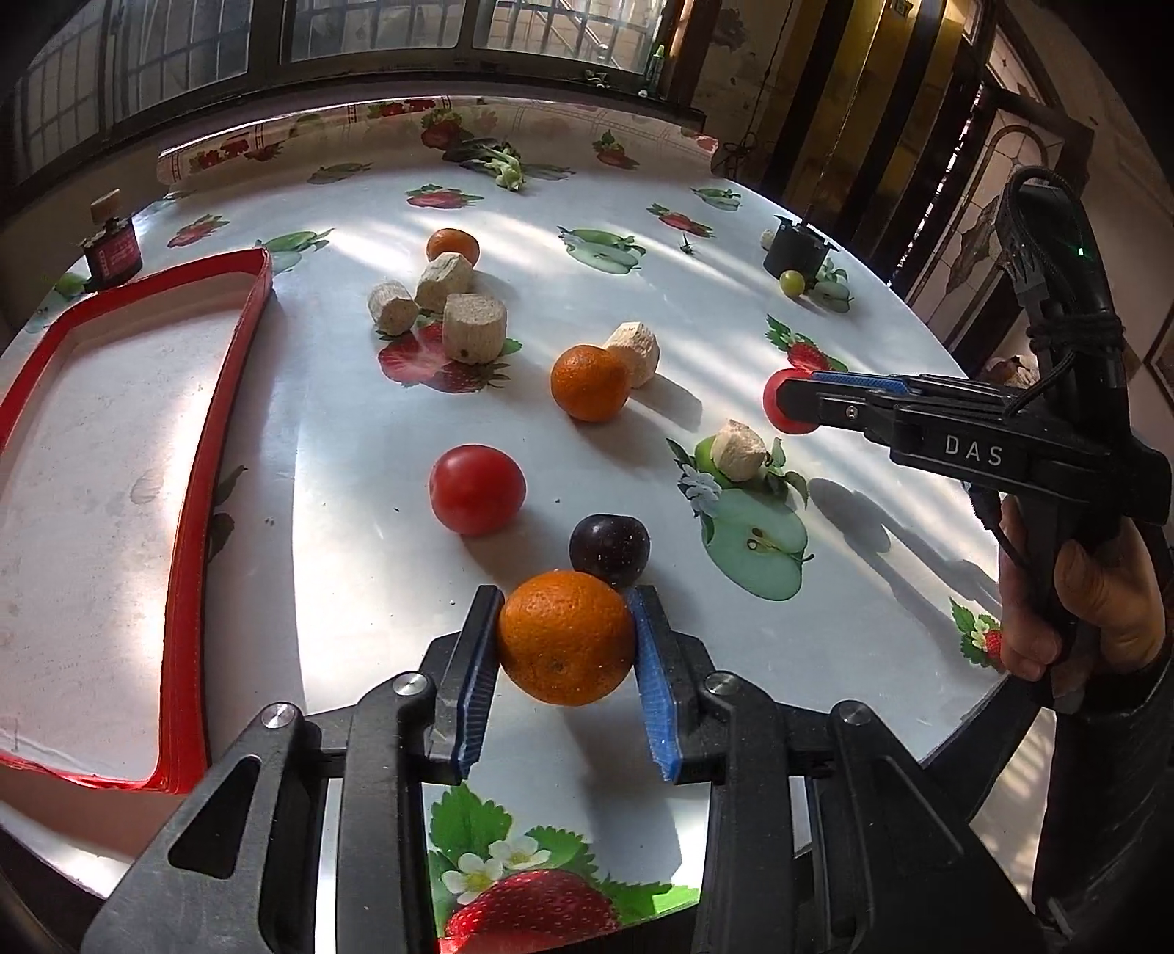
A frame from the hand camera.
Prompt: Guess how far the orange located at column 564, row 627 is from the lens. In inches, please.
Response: 3.9 inches

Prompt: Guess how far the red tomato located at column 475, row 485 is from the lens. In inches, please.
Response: 5.7 inches

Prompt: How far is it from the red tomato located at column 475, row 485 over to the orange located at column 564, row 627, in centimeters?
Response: 6.4 centimeters

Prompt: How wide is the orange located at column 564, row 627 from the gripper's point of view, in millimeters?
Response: 33 millimeters

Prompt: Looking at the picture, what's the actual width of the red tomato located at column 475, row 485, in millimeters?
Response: 33 millimeters

